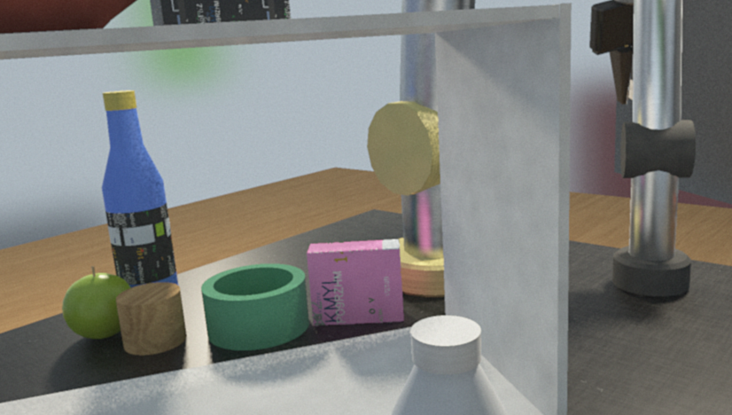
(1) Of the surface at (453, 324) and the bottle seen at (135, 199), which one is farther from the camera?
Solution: It's the bottle seen at (135, 199).
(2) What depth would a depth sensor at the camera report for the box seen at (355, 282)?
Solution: The box seen at (355, 282) sits about 60.1cm away.
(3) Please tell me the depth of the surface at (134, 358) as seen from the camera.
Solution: It's roughly 57.1cm from the lens.
